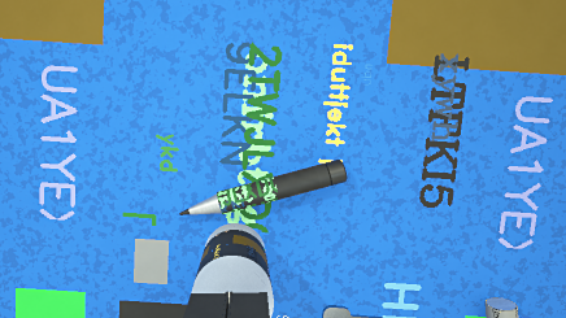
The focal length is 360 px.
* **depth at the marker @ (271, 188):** 9.3 in
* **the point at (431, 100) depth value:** 10.1 in
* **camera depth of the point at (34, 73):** 8.8 in
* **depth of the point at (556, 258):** 11.0 in
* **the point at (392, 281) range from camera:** 10.5 in
